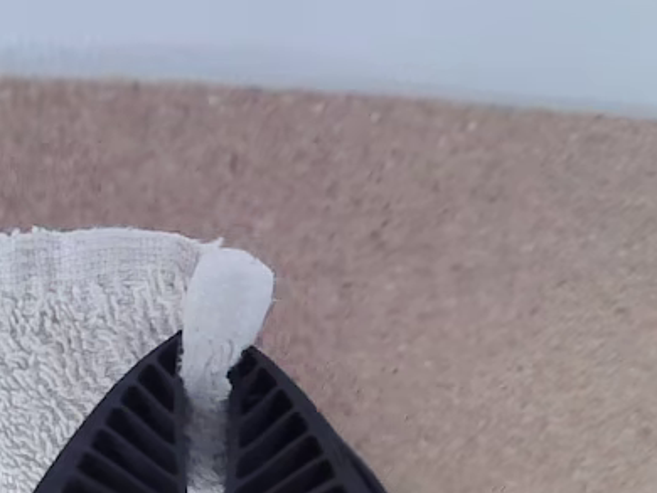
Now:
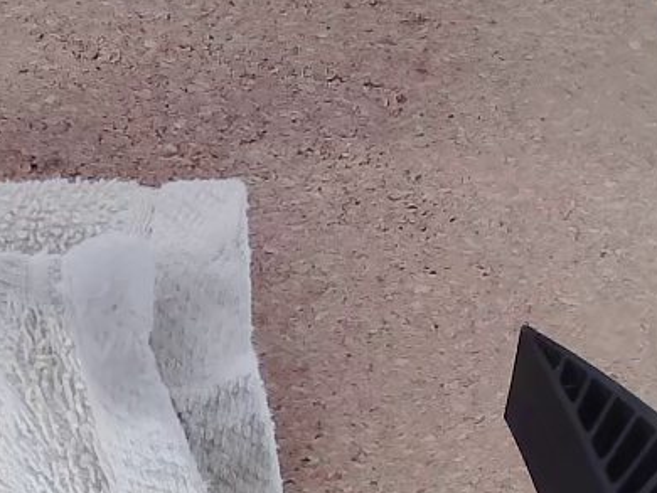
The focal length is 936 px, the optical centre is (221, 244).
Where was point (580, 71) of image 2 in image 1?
out of view
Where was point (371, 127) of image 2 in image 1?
out of view
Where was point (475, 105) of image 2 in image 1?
out of view
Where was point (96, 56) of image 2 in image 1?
out of view
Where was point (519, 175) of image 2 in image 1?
out of view
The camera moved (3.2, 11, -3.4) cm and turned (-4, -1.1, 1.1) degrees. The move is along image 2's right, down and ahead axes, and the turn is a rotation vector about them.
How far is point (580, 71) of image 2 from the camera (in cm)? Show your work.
Same point in image 1: out of view, so can't triangulate
Depth by eye ~ 17.3 cm
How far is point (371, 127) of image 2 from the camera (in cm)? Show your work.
Same point in image 1: out of view, so can't triangulate
Depth by eye ~ 17.2 cm
